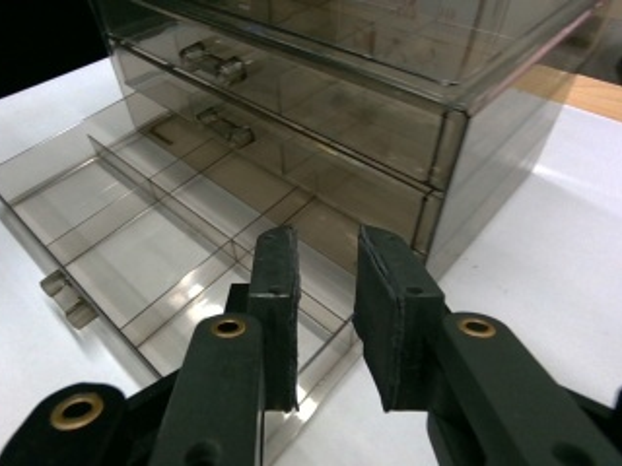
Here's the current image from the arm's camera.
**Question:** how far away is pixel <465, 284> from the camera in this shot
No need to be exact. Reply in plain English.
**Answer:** The camera is 21 centimetres from pixel <465, 284>.

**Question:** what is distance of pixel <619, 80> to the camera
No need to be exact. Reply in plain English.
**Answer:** Approximately 144 centimetres.

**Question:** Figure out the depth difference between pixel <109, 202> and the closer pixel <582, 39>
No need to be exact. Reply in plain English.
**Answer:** 7 centimetres farther.

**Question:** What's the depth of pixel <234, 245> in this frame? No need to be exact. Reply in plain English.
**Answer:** I'd say 22 centimetres.

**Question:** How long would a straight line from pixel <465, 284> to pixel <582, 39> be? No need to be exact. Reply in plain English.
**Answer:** Straight line: 12 centimetres.

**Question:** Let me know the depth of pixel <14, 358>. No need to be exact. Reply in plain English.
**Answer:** That's 18 centimetres.

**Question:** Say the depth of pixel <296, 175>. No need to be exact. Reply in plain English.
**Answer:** Close to 20 centimetres.

